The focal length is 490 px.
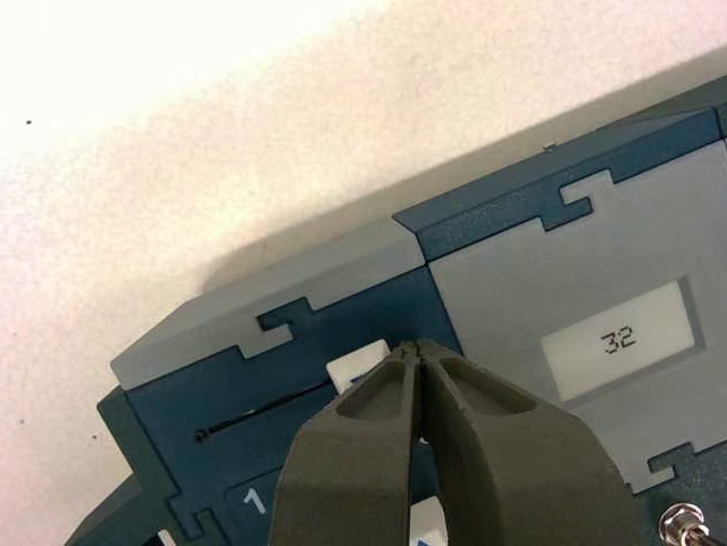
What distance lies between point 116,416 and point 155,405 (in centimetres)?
1.3

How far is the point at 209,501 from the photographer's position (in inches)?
6.19

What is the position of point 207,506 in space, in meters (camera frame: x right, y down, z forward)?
(-0.050, 0.075, 0.158)

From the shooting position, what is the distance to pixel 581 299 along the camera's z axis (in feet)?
0.500

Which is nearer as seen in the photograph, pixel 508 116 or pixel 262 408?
pixel 262 408

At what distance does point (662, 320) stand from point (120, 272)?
22.3 cm

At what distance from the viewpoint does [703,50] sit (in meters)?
0.225

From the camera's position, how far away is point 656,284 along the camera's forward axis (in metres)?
0.153

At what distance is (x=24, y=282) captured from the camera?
23.0 cm

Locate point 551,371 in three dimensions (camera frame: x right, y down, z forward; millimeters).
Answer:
(61, 32, 156)

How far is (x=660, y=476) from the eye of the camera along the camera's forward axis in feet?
0.539

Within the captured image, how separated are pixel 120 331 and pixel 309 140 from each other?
4.96 inches

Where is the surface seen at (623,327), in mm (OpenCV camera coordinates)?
(84, 17, 155)

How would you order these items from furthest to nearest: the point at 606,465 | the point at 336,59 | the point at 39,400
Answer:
the point at 39,400
the point at 336,59
the point at 606,465

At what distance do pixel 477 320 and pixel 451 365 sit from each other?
0.041 m

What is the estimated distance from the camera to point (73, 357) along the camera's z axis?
0.778 feet

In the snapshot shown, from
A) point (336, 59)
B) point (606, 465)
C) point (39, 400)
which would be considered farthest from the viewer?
point (39, 400)

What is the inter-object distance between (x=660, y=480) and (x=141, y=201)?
236 millimetres

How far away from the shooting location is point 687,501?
167mm

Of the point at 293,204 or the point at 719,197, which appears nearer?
the point at 719,197

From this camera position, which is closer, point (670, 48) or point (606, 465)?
point (606, 465)

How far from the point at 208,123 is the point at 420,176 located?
0.322 feet

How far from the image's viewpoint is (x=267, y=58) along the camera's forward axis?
8.57 inches
